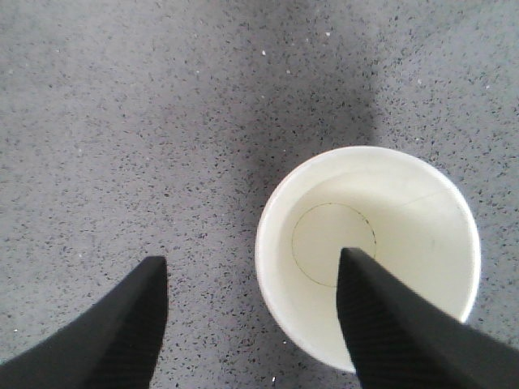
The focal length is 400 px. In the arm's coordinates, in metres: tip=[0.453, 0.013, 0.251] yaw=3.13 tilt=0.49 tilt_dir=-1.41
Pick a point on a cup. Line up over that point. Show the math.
Cup: pixel (377, 200)
Spot straight below the gripper: (259, 259)
Offset right in the picture ≈ 0.064 m
Offset up in the picture ≈ 0.029 m
Picture right, in the arm's axes = (cos(yaw), sin(yaw)) = (cos(3.13), sin(3.13)) = (-1.000, 0.012)
Picture up, in the arm's axes = (-sin(yaw), cos(yaw)) = (-0.012, -1.000)
Move = offset right · picture right + offset up · picture up = 0.064 · (-1.000, 0.012) + 0.029 · (-0.012, -1.000) = (-0.064, -0.028) m
Target = tip + move = (0.453, 0.013) + (-0.064, -0.028) = (0.389, -0.015) m
Length of the move = √((-0.064)² + (-0.028)²) = 0.070 m
Lined up to begin with (within 0.02 m)? 0.070 ≥ 0.02, so no
